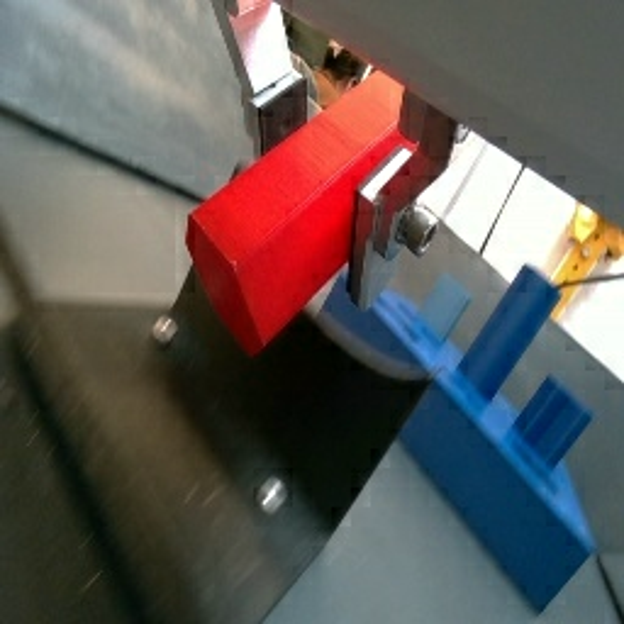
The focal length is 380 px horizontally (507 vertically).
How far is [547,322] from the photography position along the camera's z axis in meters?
0.509

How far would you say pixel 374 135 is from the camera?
0.397 feet

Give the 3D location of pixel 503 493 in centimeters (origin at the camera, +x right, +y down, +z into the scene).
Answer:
(13.9, 9.6, 26.4)

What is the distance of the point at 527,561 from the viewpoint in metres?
0.255

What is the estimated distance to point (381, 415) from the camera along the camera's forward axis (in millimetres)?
152

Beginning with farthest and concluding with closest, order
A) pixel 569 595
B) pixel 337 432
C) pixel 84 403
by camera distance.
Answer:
pixel 569 595
pixel 337 432
pixel 84 403

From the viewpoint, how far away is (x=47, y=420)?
0.121 m

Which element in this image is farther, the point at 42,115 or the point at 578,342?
the point at 578,342

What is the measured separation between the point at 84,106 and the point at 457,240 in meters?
0.483

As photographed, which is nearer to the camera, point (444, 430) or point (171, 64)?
point (444, 430)

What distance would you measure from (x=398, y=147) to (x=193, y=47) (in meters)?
0.358

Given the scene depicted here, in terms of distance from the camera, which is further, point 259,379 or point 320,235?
point 259,379

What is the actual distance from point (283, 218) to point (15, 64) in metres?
0.250

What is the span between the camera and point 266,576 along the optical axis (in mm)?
126

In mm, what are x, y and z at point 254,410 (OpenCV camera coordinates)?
(-24, 35, 178)

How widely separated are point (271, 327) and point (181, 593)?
61 mm

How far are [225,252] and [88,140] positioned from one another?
0.247 meters

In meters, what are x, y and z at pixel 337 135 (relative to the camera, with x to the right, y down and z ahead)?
(0.010, -0.042, 0.121)

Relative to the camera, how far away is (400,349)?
0.306 m

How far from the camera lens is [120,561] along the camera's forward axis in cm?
10.6

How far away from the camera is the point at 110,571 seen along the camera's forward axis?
0.103 m

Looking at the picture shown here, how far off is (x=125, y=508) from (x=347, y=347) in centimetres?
9.2

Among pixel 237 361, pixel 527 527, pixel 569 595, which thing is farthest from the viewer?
pixel 569 595
